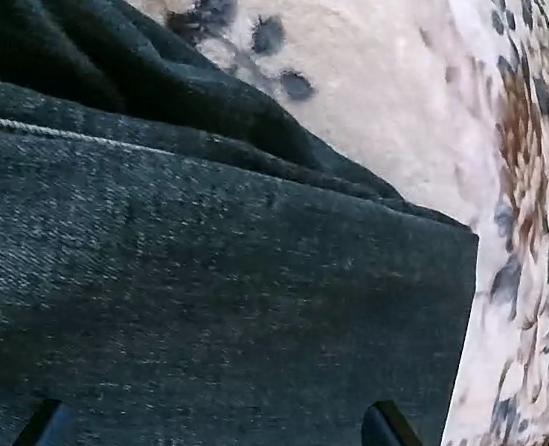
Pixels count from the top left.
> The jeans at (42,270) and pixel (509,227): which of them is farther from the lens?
pixel (509,227)
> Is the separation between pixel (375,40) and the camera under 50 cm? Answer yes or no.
Yes.
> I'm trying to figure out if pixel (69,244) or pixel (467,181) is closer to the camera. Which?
pixel (69,244)
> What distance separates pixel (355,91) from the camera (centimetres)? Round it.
19
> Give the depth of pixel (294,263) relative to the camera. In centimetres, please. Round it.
14
